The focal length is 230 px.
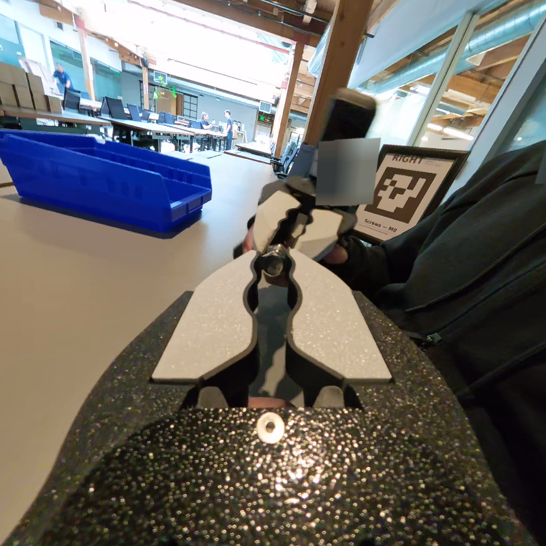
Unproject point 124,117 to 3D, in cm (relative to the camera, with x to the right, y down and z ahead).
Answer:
(-257.6, -269.9, 397.1)

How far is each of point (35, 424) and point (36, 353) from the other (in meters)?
0.062

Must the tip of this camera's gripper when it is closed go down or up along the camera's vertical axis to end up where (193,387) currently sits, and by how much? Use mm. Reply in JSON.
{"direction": "down", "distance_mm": 41}

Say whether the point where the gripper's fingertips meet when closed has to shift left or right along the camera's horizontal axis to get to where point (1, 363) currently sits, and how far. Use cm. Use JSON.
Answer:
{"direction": "left", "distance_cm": 20.2}

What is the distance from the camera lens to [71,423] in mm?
148

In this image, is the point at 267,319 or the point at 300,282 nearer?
the point at 300,282

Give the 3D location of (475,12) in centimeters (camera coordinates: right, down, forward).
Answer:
(182.7, -234.5, 206.6)

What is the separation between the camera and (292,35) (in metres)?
4.600

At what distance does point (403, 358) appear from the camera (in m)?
0.070

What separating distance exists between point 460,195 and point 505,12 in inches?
157.01

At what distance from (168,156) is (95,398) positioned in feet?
1.961

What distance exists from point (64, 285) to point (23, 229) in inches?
6.46

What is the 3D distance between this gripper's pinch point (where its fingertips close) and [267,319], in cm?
15.1

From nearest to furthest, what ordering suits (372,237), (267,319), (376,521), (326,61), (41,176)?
1. (376,521)
2. (267,319)
3. (41,176)
4. (372,237)
5. (326,61)

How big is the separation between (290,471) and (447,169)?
807mm

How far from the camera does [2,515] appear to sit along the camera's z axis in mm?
112

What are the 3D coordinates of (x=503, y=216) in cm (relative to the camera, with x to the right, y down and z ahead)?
(22.7, -5.6, 22.6)

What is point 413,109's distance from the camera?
2758 millimetres

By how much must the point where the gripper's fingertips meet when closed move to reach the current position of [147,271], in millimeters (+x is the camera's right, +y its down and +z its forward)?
(-168, 7, 163)

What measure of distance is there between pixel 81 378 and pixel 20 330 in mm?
80

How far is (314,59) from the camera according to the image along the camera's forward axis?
15.660ft

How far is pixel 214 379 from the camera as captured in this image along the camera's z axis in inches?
2.53

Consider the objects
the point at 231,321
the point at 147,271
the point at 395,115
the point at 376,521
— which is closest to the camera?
the point at 376,521

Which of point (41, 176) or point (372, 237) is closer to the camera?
point (41, 176)

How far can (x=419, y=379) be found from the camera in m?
0.064

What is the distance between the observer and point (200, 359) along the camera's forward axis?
0.225 feet

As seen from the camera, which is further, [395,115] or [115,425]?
[395,115]
